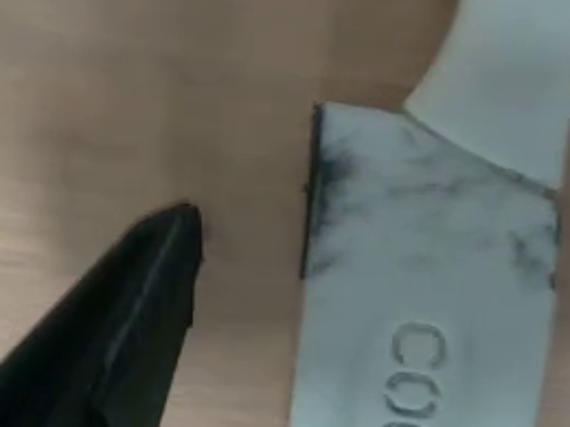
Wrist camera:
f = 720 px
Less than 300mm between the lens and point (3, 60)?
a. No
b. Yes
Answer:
b. Yes
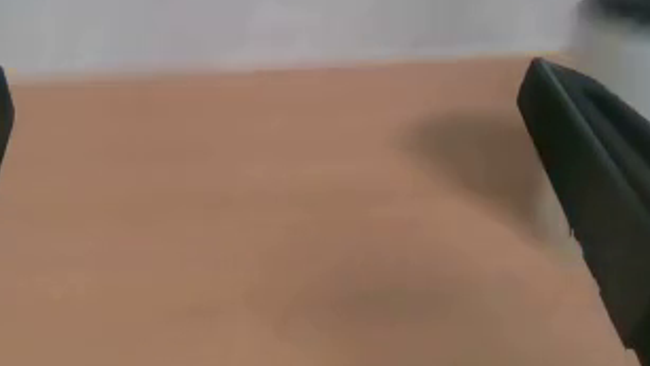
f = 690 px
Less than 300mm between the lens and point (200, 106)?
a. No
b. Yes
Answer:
a. No
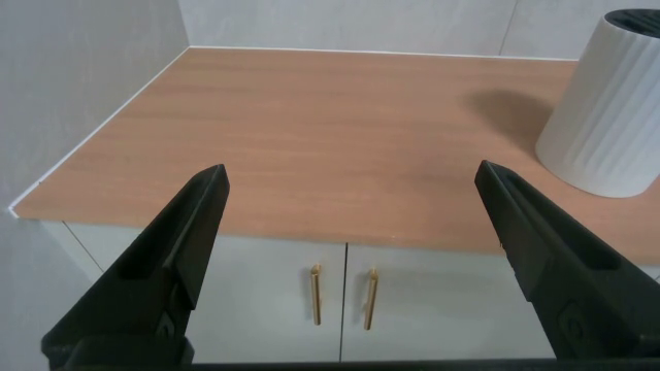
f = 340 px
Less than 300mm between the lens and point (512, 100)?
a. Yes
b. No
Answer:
b. No
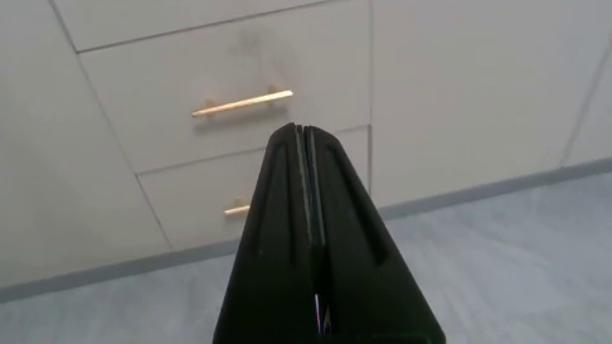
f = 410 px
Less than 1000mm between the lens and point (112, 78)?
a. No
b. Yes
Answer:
b. Yes
